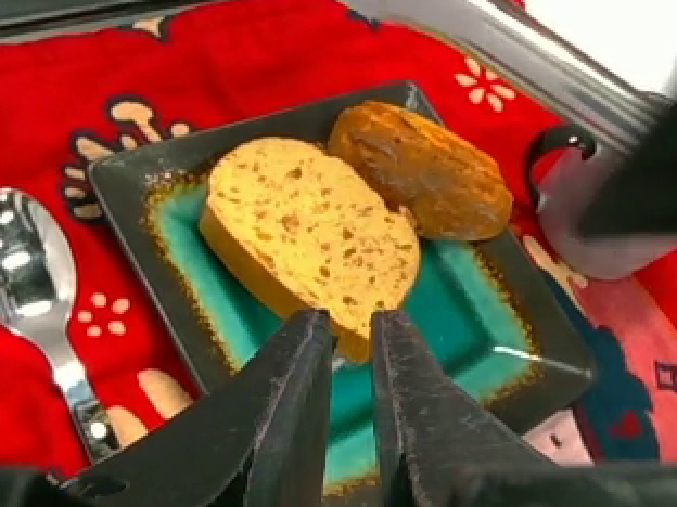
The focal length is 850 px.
[INFO] lens-to-spot at pixel (409, 122) distance (inches): 17.6
[INFO] the spot at pixel (120, 202) depth (from camera) (inches): 15.4
[INFO] depth at the spot at pixel (615, 304) (inches): 20.2
[INFO] closer: the spot at pixel (515, 349) or the spot at pixel (669, 115): spot at pixel (669, 115)
[INFO] estimated depth of the spot at pixel (81, 323) (inches): 14.7
